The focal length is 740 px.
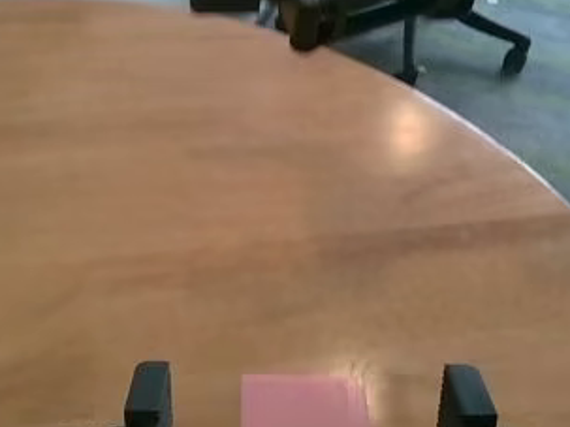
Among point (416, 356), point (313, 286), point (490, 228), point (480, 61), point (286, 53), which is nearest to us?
point (416, 356)

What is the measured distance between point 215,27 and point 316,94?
89 millimetres

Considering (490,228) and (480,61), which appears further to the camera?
(480,61)

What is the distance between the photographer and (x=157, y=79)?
0.41m

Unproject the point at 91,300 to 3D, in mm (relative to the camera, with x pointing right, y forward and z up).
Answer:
(-79, 300, -35)

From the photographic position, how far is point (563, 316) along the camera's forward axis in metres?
0.32

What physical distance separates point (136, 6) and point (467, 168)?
234 millimetres

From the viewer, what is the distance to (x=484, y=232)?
348mm

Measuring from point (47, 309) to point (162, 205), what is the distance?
0.243 feet

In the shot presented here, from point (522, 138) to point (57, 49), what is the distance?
1.26 meters

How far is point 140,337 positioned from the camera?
0.29 m

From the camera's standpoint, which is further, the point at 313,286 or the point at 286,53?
the point at 286,53

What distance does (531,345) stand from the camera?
0.30 meters

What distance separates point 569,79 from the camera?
169.7cm

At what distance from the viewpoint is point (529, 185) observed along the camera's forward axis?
1.232 feet

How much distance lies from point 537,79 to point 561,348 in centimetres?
149.8

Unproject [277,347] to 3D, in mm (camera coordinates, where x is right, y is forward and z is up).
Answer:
(-3, 292, -52)

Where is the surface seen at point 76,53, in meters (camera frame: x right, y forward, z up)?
(-0.121, 0.423, 0.093)

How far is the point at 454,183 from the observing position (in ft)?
1.22

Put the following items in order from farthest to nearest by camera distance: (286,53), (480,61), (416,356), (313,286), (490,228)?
(480,61), (286,53), (490,228), (313,286), (416,356)

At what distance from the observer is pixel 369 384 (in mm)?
283

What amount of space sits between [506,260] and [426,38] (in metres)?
1.51

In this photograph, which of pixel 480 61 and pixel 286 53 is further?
pixel 480 61
